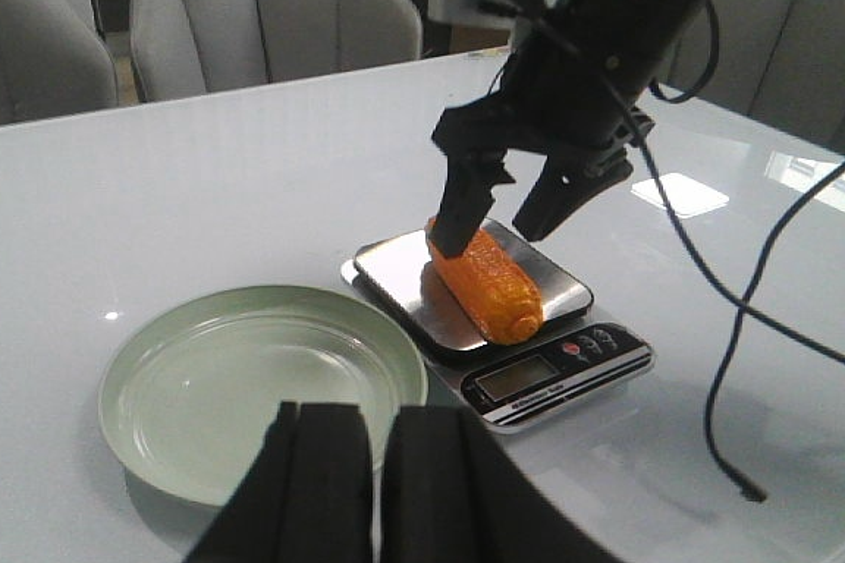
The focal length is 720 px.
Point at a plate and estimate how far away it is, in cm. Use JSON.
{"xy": [192, 390], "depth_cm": 46.0}
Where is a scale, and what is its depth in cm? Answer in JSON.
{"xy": [577, 357], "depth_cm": 48.0}
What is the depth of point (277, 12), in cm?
119.6
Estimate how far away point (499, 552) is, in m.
0.075
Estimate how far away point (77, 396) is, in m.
0.463
